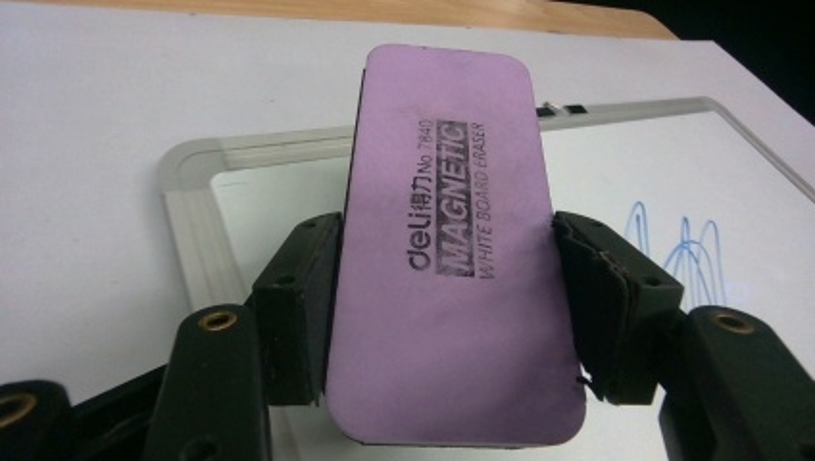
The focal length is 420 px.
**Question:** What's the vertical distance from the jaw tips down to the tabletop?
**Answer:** around 5.9 cm

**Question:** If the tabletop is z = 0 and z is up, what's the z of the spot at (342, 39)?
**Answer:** around 0.0 cm

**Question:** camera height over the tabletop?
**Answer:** around 14.7 cm

